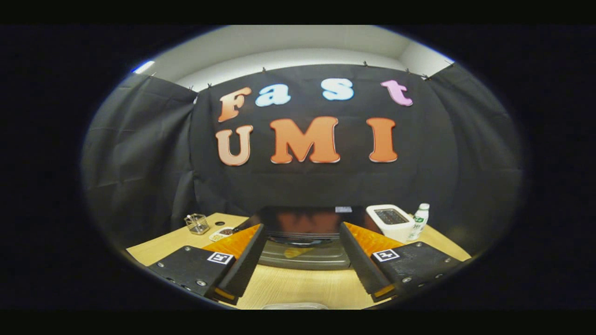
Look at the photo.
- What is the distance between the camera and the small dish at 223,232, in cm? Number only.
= 63.6
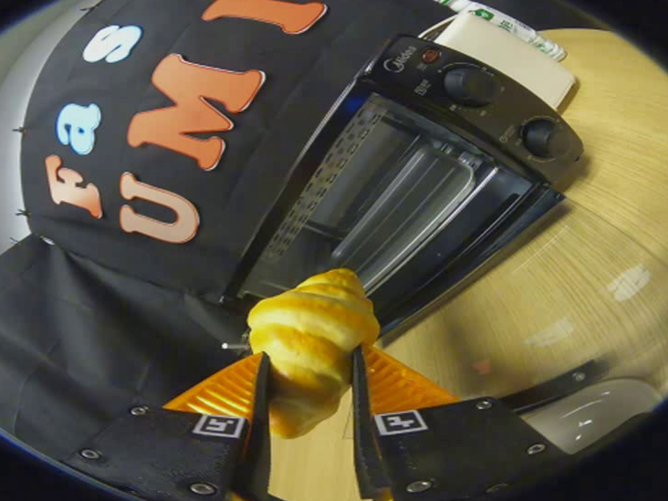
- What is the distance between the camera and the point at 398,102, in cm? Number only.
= 16.8
